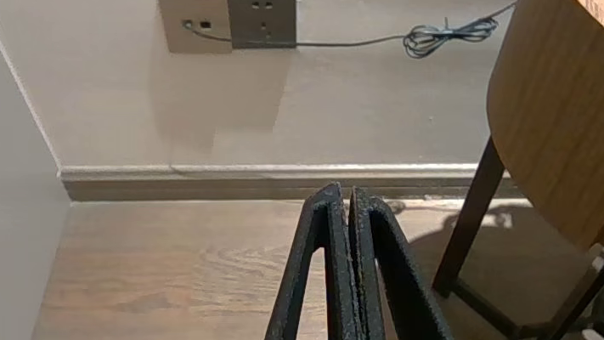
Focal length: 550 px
Which is nearer to the camera, would you say: point <207, 163> or point <300, 51>? Reply in plain English. -> Point <300, 51>, it seems.
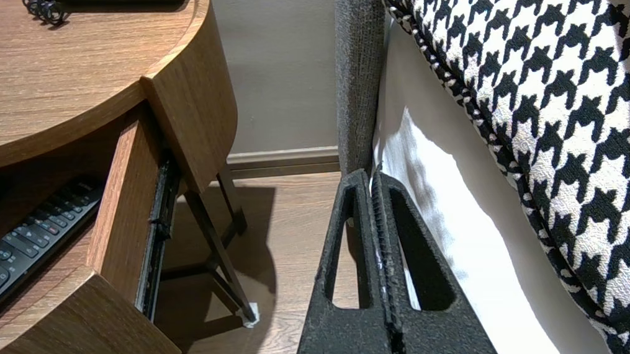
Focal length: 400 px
Which is nearer to the camera, would you say: point <455, 96> or point <283, 149>? Reply in plain English. -> Point <455, 96>, it seems.
